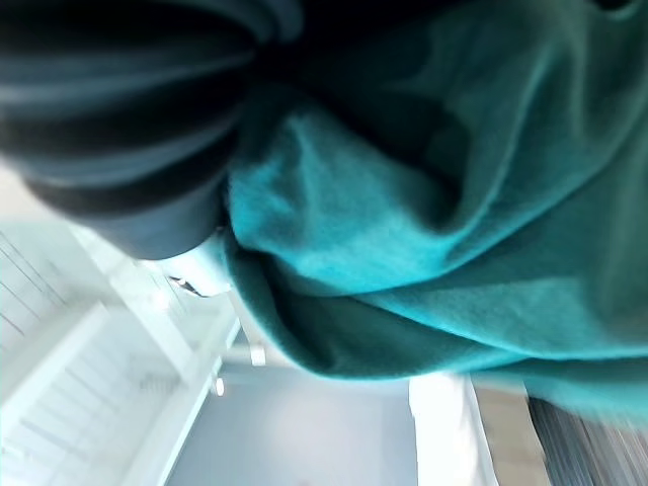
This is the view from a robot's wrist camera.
What's the range from the camera to the teal cloth at (456, 203) in cm?

6.9 cm.

Can you tell how far the spot at (610, 277) is from the camera in cm?

6.7 cm.

The spot at (203, 75) from the teal cloth at (456, 203), distance in cm?

6.1 cm.

So how far away from us is the spot at (203, 75) in this picture in cm?

6.3 cm.

